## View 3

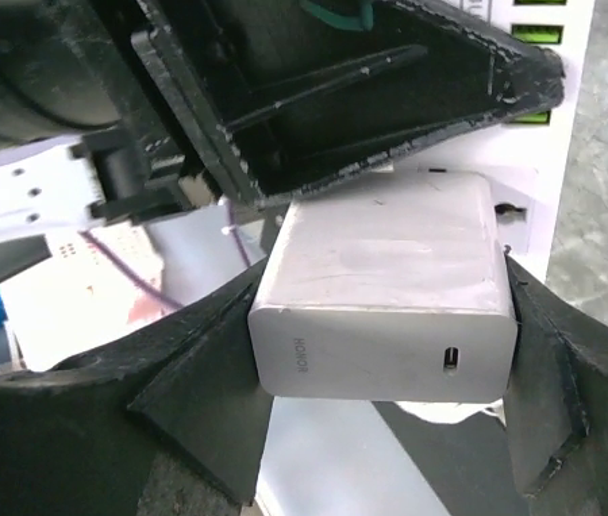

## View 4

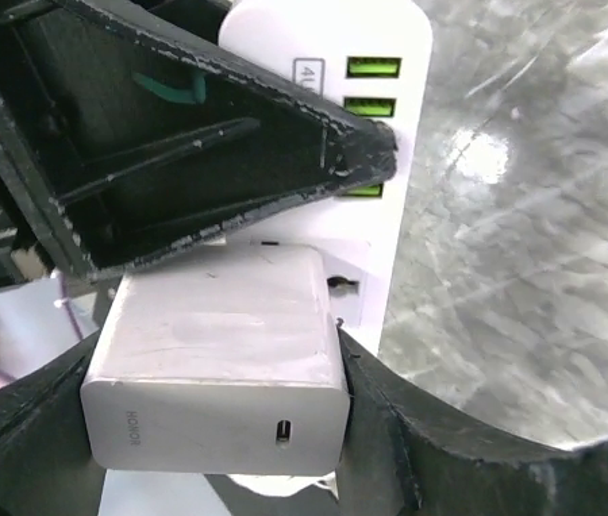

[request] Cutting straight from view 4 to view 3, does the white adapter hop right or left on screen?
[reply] Right.
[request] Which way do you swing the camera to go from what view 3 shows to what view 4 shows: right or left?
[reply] Right.
